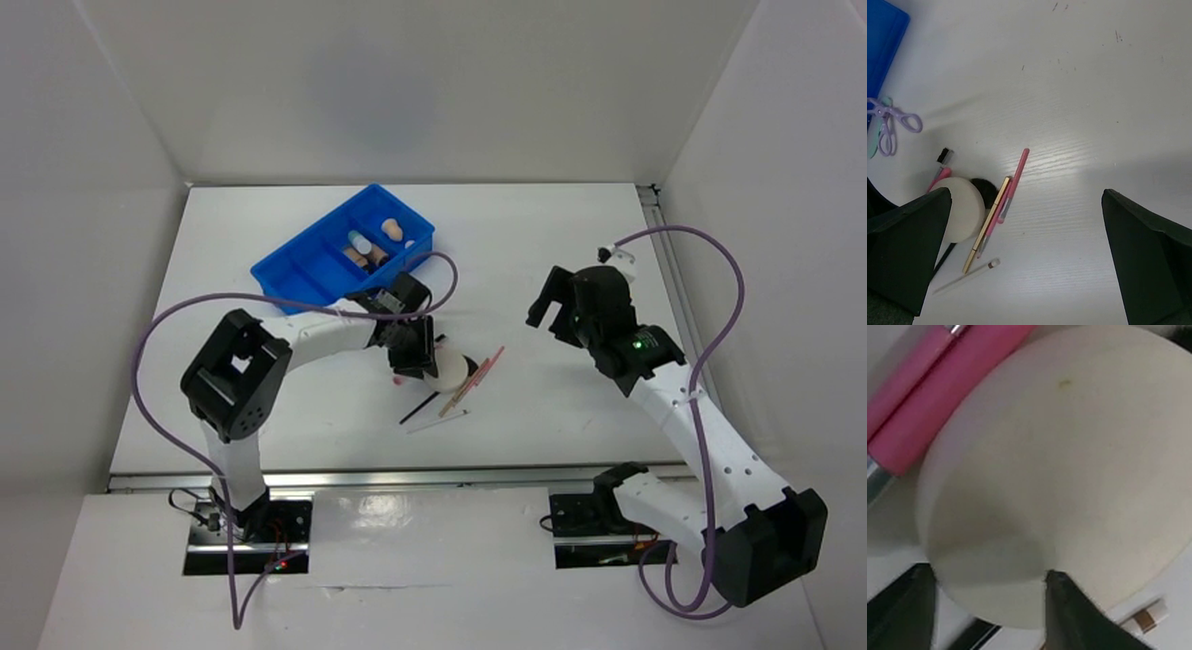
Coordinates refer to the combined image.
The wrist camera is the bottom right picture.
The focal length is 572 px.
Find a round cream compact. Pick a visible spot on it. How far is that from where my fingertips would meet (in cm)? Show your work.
Where the fingertips would meet: pixel (986, 579), depth ~ 14.9 cm
Round cream compact: pixel (1075, 460), depth ~ 13.5 cm
Ahead = object depth - fingertip depth = 13.5 - 14.9 = -1.4 cm
Right of the fingertips ~ 2.2 cm
Down from the fingertips ~ -3.0 cm
Straight-line distance = sqrt(ahead**2 + right**2 + down**2) = sqrt((-1.4)**2 + 2.2**2 + (-3.0)**2) = 4.0 cm
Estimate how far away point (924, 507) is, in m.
0.135
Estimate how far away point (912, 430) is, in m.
0.126
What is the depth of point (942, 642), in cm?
18.5
